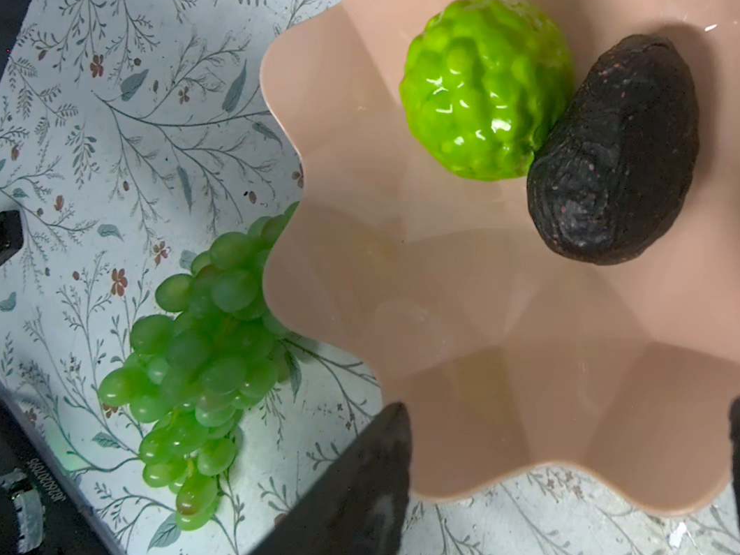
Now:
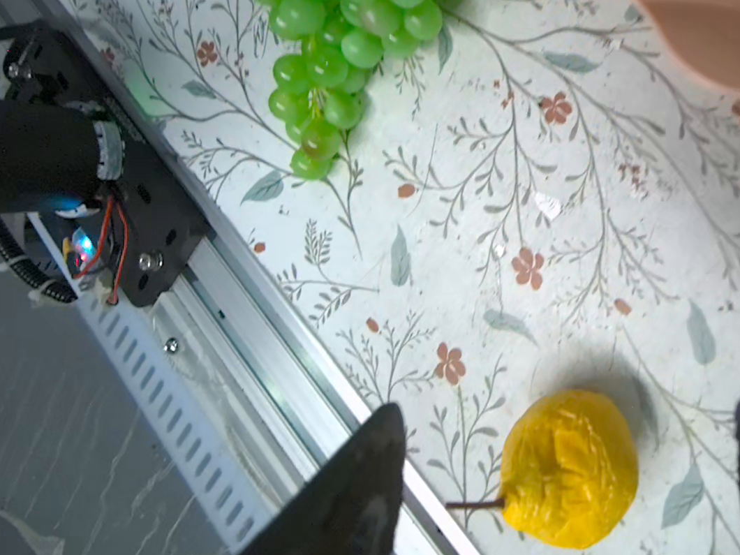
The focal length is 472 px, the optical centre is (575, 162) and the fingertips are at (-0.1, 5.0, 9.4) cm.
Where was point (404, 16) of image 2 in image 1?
[236, 387]
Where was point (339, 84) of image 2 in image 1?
[206, 439]
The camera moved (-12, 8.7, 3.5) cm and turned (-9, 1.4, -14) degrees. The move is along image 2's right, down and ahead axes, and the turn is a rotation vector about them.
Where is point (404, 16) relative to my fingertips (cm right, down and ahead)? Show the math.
Match in image 1: (236, 387)
Lens distortion: small
With the camera's turn undone = (236, 387) rotated by (9, -1.4, 14) degrees = (200, 220)
Parallax in x = 200 − 404 = -204 px
Pixels from centre = 200 − 575 = -375 px
Depth = (focal length × move right − pixels from centre × move ahead) ÷ parallax = (472 × (-12) − (-375) × 3.5) ÷ (-204) = (-5664 − (-1312.5)) ÷ (-204) = -4351.5 ÷ (-204) = 21.3 cm
Right of the camera ≈ -7.7 cm
Down from the camera ≈ -6.2 cm
Offset = (right, down, depth) − fingertips = (-7.7, -6.2, 21.3) − (-0.1, 5.0, 9.4) = (-7.6, -11.2, 11.9) cm
Would closing now pinch that exact spot? no
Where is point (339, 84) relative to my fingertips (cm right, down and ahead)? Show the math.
Match in image 1: (206, 439)
Lens distortion: small, but non-square pixels can throw off triangulation
Depth ≈ 23.9 cm
Right of the camera ≈ -11.9 cm
Down from the camera ≈ -3.7 cm
Offset = (right, down, depth) − fingertips = (-11.9, -3.7, 23.9) − (-0.1, 5.0, 9.4) = (-11.8, -8.7, 14.5) cm
Would closing now pinch that exact spot? no
